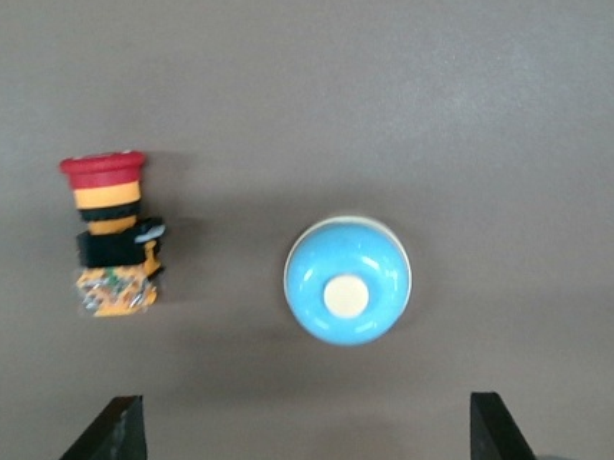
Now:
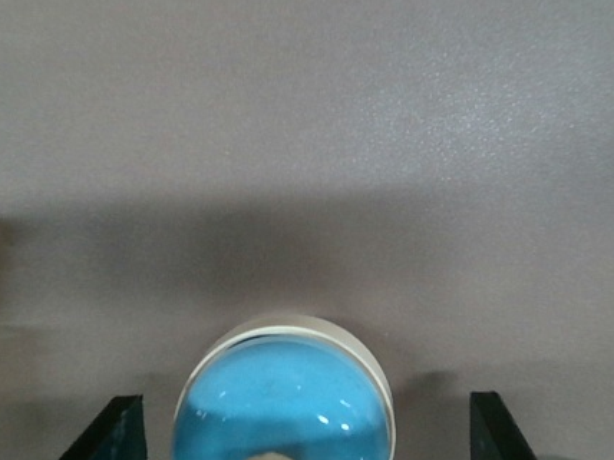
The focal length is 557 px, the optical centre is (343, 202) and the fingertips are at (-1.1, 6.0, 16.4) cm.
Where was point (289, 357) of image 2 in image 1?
[354, 231]
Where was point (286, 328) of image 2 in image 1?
[351, 220]
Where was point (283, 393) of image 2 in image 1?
[352, 247]
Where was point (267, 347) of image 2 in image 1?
[342, 226]
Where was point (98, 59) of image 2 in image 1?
[240, 61]
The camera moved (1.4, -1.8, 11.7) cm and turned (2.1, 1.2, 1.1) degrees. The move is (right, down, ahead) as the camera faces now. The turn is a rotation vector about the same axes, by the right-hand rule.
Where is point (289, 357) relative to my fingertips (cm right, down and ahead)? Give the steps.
Same point in image 1: (354, 231)
Lens distortion: small
Without the rotation = (354, 231) rotated by (-2.1, -1.2, -1.1) degrees = (343, 251)
Shift in y = 251 - 357 = -106 px
Pixels from centre = 251 - 202 = 49 px
Depth = (focal length · move down - pixels from centre · move ahead) / shift = (557 · (-1.8) - 49 · 11.7) / (-106) = (-1002.6 - 573.3) / (-106) = -1575.9 / (-106) = 14.9 cm
Right of the camera = (x - centre x) · depth / focal length = (289 - 343) · 14.9 / 557 = -1.4 cm
Down from the camera = (y - centre y) · depth / focal length = (357 - 202) · 14.9 / 557 = 4.1 cm
Offset = (right, down, depth) - fingertips = (-1.4, 4.1, 14.9) - (-1.1, 6.0, 16.4) = (-0.3, -1.9, -1.5) cm
Between the fingers? no
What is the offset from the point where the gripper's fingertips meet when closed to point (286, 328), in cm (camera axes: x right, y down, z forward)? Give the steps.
Same point in image 1: (351, 220)
Lens distortion: small
Without the rotation = (351, 220) rotated by (-2.1, -1.2, -1.1) degrees = (340, 240)
Shift in y = 240 - 328 = -88 px
Pixels from centre = 240 - 202 = 38 px
Depth = (focal length · move down - pixels from centre · move ahead) / shift = (557 · (-1.8) - 38 · 11.7) / (-88) = (-1002.6 - 444.6) / (-88) = -1447.2 / (-88) = 16.4 cm
Right of the camera = (x - centre x) · depth / focal length = (286 - 343) · 16.4 / 557 = -1.7 cm
Down from the camera = (y - centre y) · depth / focal length = (328 - 202) · 16.4 / 557 = 3.7 cm
Offset = (right, down, depth) - fingertips = (-1.7, 3.7, 16.4) - (-1.1, 6.0, 16.4) = (-0.6, -2.3, 0.0) cm
Between the fingers? no
